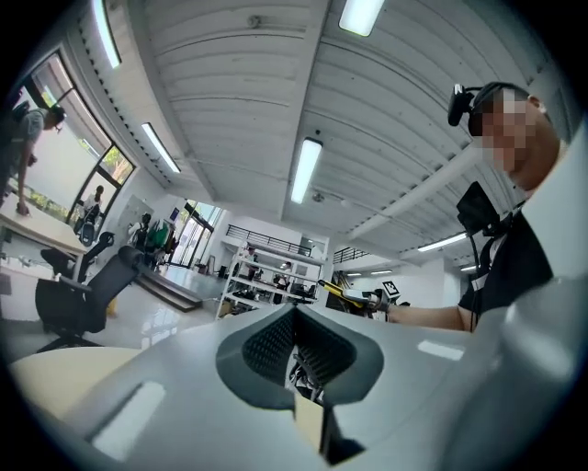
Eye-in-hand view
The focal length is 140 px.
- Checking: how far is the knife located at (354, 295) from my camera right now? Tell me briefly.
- I'd estimate 38 centimeters.
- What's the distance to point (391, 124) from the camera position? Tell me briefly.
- 105 centimeters.
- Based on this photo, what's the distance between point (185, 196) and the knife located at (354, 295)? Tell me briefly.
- Best guess: 478 centimeters.
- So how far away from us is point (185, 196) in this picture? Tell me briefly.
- It's 345 centimeters away.
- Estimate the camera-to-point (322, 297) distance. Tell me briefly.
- About 300 centimeters from the camera.
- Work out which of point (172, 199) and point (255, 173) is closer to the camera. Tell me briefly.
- Looks like point (255, 173).
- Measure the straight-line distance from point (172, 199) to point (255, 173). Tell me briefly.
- 373 centimeters or so.
